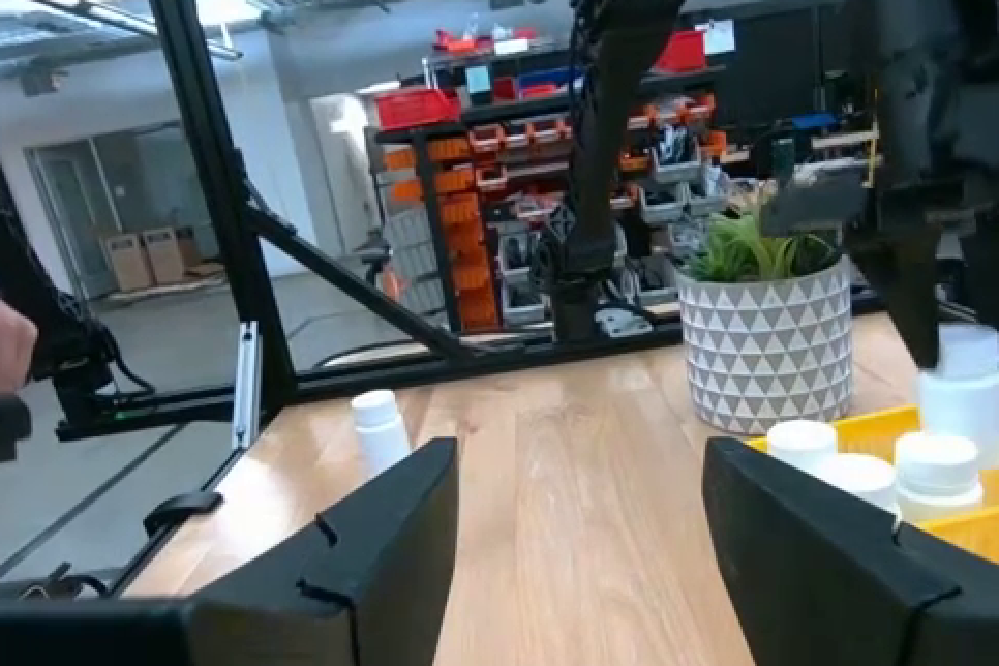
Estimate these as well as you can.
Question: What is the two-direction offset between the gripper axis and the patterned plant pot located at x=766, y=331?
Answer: 17.4 cm right, then 10.8 cm down.

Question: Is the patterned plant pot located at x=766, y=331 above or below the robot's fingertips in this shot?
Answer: Above.

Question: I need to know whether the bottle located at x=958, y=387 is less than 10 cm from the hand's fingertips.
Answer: No.

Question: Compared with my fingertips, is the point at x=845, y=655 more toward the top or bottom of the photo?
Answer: Bottom.

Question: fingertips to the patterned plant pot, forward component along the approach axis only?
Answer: Roughly 37.5 cm.

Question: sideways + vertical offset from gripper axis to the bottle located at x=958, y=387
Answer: 22.0 cm right, then 8.5 cm down.

